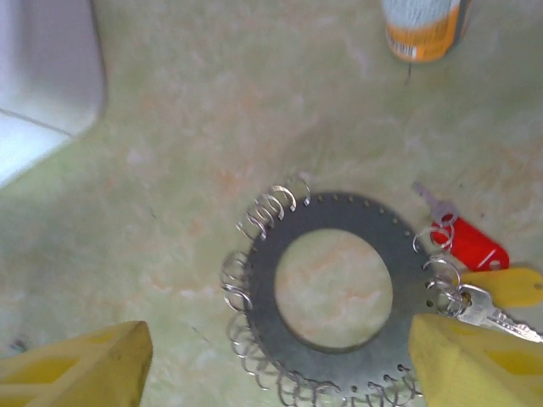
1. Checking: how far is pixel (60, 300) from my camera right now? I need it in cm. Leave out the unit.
34.7
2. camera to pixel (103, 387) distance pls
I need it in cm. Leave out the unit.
7.1
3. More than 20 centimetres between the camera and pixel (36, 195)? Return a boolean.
True
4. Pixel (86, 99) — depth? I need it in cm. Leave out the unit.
34.4
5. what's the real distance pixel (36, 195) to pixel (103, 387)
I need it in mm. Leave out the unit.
405
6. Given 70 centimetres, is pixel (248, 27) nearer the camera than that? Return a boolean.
True
